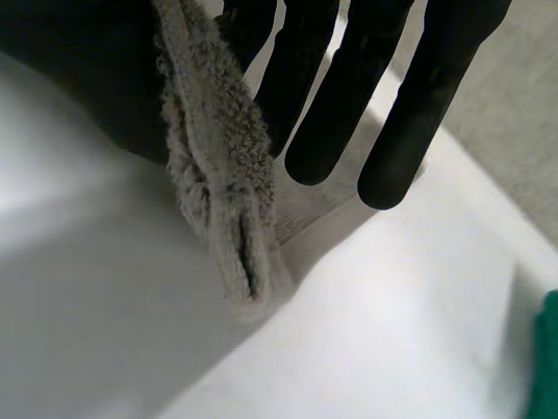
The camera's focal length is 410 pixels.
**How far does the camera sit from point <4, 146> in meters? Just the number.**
0.152

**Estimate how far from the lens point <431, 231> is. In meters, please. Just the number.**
0.344

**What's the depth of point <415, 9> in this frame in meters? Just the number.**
0.570

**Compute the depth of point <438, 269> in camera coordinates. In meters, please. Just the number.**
0.312

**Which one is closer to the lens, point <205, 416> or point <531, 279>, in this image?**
point <205, 416>

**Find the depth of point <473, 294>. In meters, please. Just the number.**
0.323

